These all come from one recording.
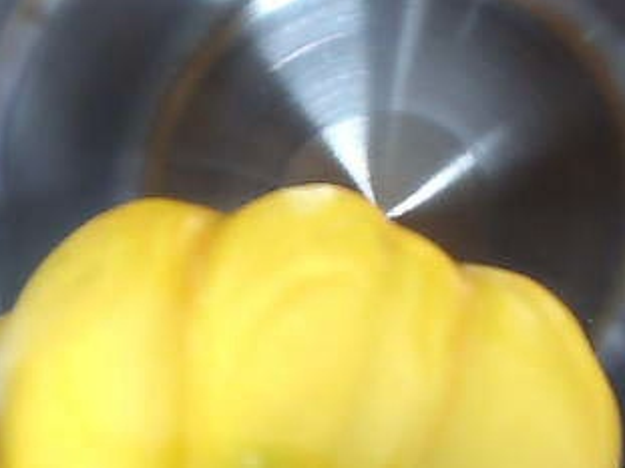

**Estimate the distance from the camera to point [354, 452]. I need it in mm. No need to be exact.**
about 68 millimetres

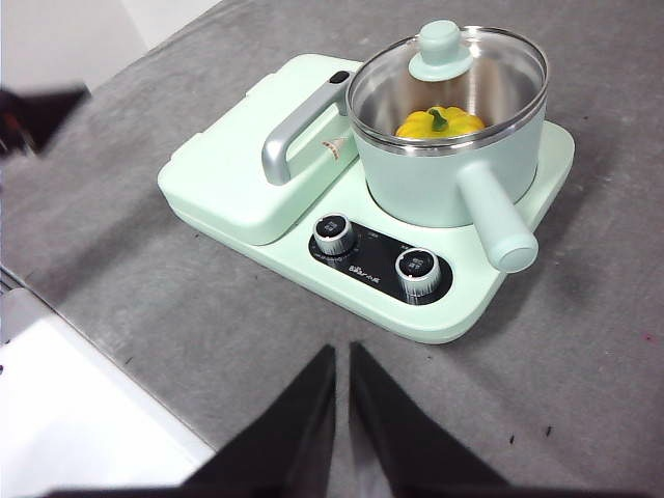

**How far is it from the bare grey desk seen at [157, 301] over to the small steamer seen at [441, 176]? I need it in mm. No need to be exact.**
about 321 millimetres

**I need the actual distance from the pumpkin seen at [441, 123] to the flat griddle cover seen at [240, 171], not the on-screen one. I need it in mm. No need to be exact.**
about 195 millimetres

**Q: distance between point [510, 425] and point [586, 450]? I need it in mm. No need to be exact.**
about 49 millimetres

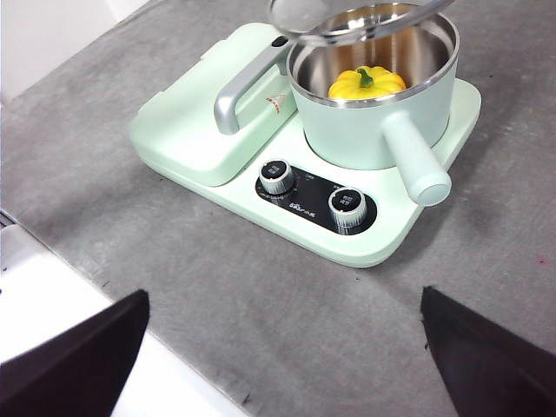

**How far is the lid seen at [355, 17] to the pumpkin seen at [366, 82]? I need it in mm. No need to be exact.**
about 72 millimetres

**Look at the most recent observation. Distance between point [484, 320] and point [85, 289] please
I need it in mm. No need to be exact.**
about 454 millimetres

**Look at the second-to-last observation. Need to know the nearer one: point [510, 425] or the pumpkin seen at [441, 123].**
point [510, 425]

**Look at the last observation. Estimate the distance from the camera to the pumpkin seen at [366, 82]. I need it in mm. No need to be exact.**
about 388 millimetres

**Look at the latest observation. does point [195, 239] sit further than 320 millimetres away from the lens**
yes

